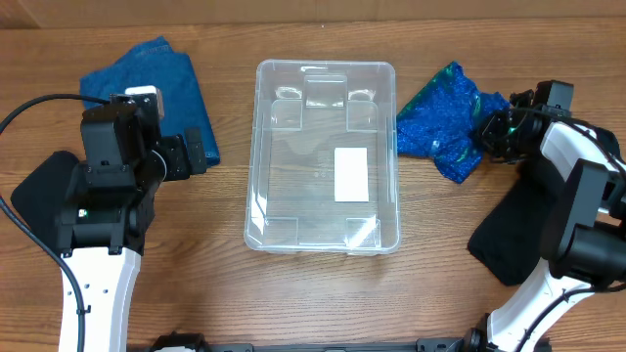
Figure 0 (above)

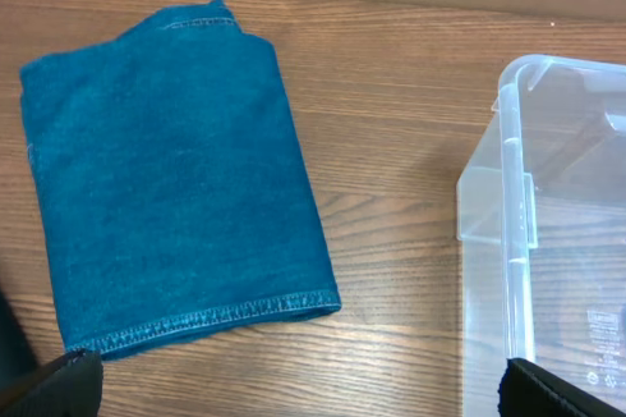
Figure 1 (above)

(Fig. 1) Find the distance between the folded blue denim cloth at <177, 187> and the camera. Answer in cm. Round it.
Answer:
33 cm.
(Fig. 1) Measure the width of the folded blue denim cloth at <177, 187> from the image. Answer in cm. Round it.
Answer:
22 cm.
